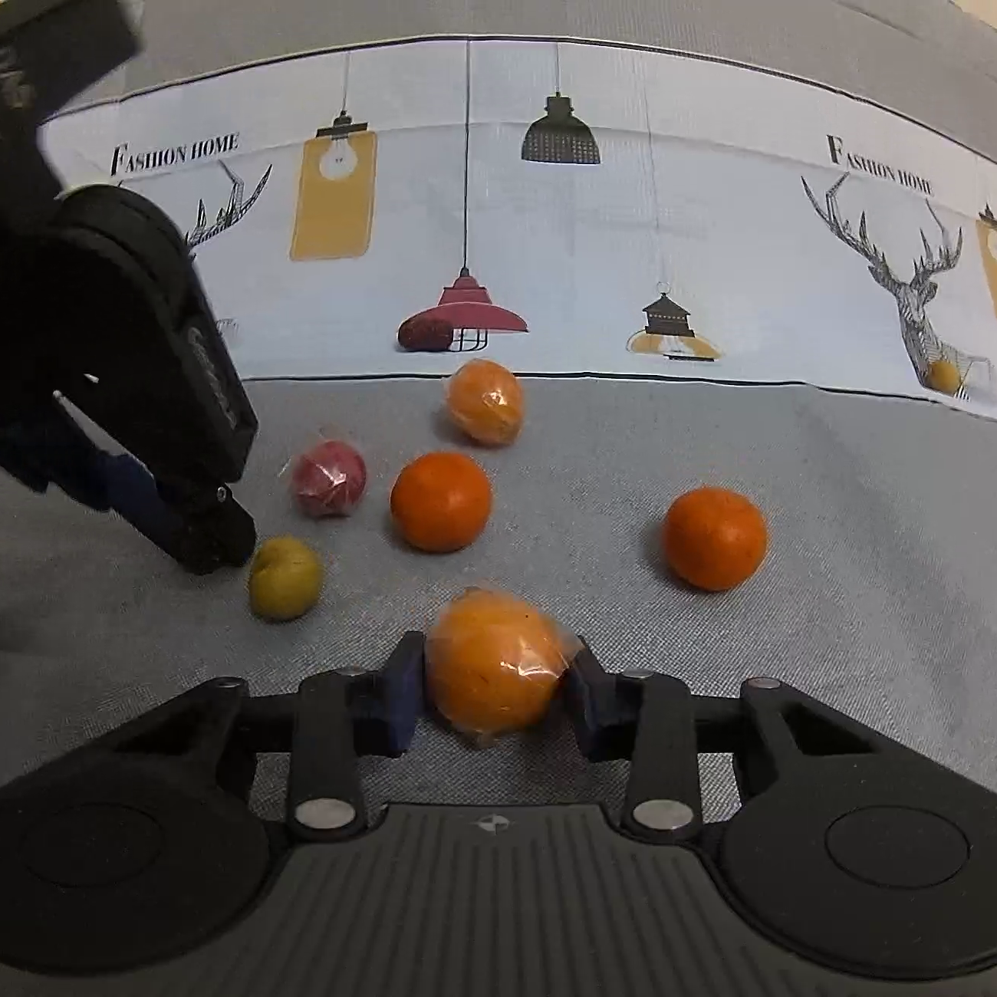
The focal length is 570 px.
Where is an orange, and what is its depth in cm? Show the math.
Position in the image: (443, 493)
Edge pixels: (390, 502), (491, 502)
Apparent span = 491 − 390 = 101 px
Physical span ≈ 3.6 cm
Depth = focal length × physical span ÷ apparent span = 570 × 3.6 ÷ 101 = 20.3 cm
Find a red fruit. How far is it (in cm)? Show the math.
Position in the image: (328, 475)
Edge pixels: (291, 478), (366, 478)
Apparent span = 366 − 291 = 75 px
Physical span ≈ 2.9 cm
Depth = focal length × physical span ÷ apparent span = 570 × 2.9 ÷ 75 = 22.0 cm
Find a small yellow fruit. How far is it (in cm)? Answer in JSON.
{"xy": [285, 576], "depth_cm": 17.0}
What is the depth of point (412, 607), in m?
0.182
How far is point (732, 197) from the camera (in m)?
0.363
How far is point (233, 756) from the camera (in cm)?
7.3
